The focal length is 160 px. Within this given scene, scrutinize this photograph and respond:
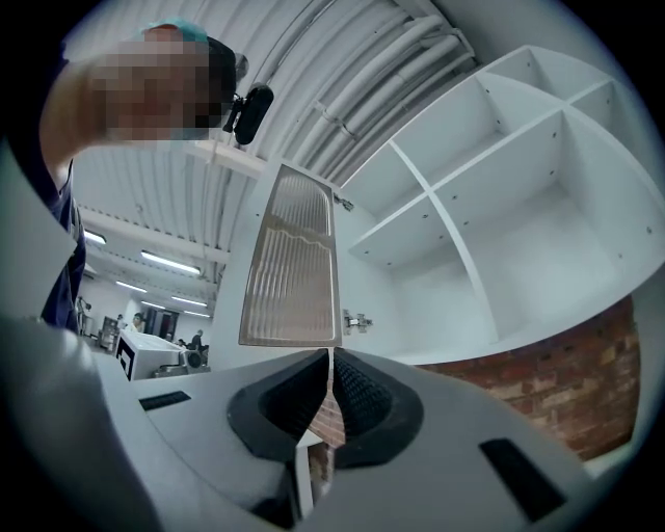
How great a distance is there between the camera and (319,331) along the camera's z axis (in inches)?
12.09

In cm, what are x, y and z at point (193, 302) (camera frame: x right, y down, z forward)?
(-315.3, 78.9, 280.6)

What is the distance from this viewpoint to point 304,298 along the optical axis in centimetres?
32.0

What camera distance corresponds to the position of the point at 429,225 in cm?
36.8

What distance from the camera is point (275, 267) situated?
0.308m

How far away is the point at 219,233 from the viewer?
2078 millimetres

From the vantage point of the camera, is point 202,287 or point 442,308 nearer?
point 442,308

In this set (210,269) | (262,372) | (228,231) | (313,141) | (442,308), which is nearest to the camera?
(262,372)

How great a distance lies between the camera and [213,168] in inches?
49.25

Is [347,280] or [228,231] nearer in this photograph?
[347,280]

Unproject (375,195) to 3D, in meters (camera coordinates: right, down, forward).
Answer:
(0.175, -0.302, 0.612)

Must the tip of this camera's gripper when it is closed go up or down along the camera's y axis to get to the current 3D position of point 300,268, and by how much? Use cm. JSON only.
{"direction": "up", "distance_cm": 5.1}

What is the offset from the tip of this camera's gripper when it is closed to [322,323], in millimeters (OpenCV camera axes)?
(-16, 65, 213)

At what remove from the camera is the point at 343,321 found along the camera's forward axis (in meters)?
0.351

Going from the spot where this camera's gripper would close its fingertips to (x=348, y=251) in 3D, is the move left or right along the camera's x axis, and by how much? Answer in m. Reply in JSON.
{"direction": "right", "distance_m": 0.051}

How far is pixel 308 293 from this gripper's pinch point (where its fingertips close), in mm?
228

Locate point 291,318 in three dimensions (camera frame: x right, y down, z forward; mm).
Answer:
(-80, 96, 286)

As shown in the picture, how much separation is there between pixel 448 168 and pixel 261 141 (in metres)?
1.516

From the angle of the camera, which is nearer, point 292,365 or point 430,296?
point 292,365

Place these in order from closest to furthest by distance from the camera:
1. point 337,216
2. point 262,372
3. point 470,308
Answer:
point 262,372 → point 470,308 → point 337,216

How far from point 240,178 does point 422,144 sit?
1.751 meters

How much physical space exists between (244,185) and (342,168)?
1.138 meters

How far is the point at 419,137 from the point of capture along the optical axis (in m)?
0.412

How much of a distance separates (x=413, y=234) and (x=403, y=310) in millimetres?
249

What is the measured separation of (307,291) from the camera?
33.0cm

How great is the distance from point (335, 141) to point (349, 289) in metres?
1.072

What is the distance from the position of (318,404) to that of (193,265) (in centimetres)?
367.1
